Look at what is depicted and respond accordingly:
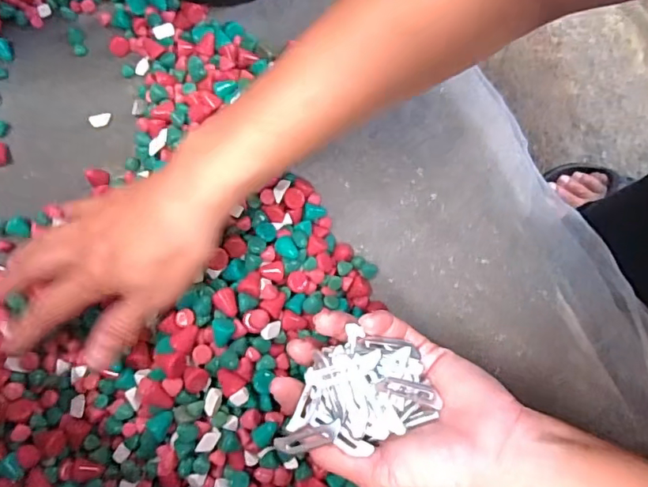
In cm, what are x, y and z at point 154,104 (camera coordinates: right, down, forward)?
(-12.1, -9.9, 35.8)

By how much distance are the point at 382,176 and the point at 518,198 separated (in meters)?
0.099

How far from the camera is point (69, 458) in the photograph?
29.5 cm

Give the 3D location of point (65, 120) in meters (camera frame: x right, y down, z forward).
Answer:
(-0.193, -0.092, 0.374)

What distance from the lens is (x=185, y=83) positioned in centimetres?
36.6

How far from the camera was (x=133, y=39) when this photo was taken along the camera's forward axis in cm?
37.9

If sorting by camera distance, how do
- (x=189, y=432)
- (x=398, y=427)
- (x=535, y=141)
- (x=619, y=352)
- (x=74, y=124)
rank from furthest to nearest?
(x=535, y=141)
(x=74, y=124)
(x=619, y=352)
(x=189, y=432)
(x=398, y=427)

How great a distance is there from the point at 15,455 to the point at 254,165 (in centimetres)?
21.9

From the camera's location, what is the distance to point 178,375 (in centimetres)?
28.3

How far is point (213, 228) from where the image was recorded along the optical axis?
25.8 cm

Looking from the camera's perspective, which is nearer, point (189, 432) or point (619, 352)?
point (189, 432)

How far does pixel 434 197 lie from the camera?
1.144 ft

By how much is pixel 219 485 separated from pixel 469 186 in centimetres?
25.2

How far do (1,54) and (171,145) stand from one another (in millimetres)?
161

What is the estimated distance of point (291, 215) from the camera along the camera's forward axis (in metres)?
0.343

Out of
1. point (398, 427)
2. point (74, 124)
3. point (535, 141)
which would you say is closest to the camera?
point (398, 427)

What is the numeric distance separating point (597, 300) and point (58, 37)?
0.443m

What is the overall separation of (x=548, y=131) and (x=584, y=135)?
3.8 centimetres

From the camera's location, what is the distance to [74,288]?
27.9 centimetres

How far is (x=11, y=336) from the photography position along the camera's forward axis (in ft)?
0.963

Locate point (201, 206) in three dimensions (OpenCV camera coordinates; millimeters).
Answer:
(-62, -19, 255)

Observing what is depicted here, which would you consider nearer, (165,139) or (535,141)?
(165,139)

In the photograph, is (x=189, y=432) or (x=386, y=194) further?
(x=386, y=194)
